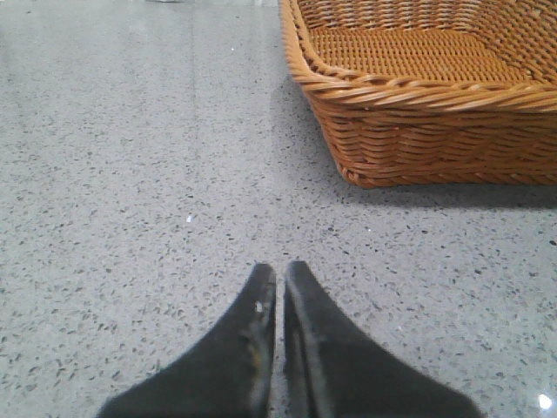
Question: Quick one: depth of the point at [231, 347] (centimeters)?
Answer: Around 6.9 cm

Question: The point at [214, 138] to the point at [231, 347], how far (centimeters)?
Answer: Around 22.3 cm

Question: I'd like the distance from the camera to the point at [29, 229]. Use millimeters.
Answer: Around 202 mm

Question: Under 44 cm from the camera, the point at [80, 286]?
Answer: Yes

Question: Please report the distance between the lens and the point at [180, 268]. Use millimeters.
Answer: Around 184 mm

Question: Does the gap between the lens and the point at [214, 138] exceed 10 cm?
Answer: Yes

